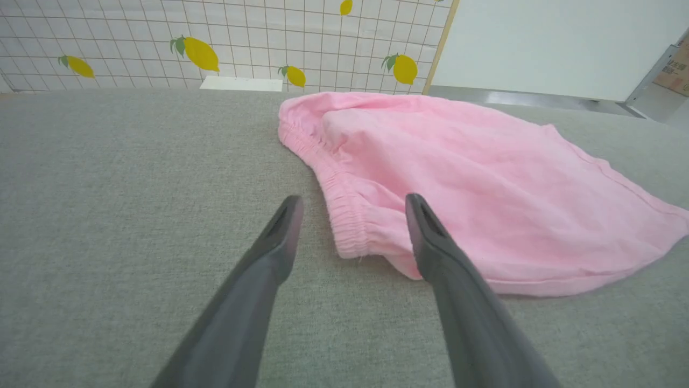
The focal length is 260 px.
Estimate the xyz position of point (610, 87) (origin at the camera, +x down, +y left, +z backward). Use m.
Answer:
(-0.442, -1.231, -1.150)

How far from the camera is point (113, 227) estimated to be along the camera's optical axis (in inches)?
6.53

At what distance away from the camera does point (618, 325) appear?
0.510 feet

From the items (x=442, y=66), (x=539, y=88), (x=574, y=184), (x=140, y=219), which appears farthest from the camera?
(x=539, y=88)

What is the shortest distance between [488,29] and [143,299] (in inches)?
46.29

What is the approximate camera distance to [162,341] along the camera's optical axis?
4.97 inches

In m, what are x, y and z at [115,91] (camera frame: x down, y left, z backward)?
(-0.107, 0.263, -0.297)

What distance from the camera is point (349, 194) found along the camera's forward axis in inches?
6.49

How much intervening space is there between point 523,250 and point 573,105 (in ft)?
4.966

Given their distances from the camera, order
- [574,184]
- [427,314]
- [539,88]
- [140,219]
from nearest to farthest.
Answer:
[427,314], [140,219], [574,184], [539,88]

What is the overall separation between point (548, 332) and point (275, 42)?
31.60 inches

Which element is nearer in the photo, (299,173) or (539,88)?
(299,173)

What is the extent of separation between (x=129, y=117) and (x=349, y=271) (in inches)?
10.23

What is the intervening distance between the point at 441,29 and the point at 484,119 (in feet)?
2.132

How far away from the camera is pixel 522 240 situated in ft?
0.554

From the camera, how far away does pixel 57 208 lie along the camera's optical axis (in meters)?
0.173

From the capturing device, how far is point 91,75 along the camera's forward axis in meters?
0.719

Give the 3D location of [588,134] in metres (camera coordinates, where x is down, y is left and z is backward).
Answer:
(-0.064, -0.324, -0.335)

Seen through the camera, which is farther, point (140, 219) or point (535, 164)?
point (535, 164)

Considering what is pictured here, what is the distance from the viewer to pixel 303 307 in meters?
0.144

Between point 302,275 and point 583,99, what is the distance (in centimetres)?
161.4

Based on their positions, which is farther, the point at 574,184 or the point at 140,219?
the point at 574,184

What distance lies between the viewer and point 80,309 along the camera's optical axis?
13.1 centimetres
